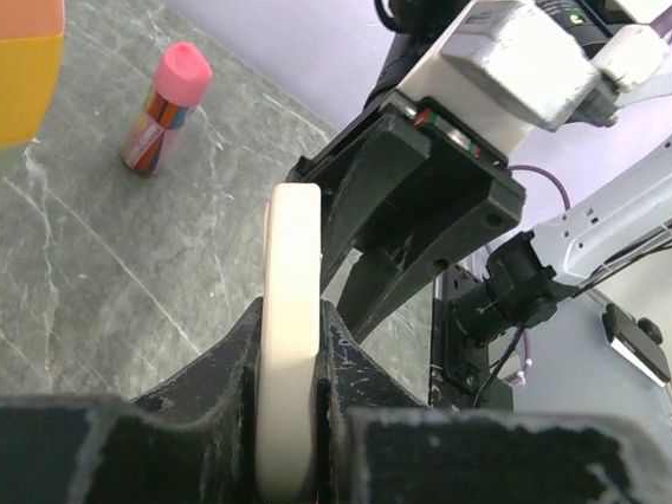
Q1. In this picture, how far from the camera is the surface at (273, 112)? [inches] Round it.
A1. 27in

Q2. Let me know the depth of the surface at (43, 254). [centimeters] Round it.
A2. 38cm

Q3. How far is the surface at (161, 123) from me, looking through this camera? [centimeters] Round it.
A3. 44cm

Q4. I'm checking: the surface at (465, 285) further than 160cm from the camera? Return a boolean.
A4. False

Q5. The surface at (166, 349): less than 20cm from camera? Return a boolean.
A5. False

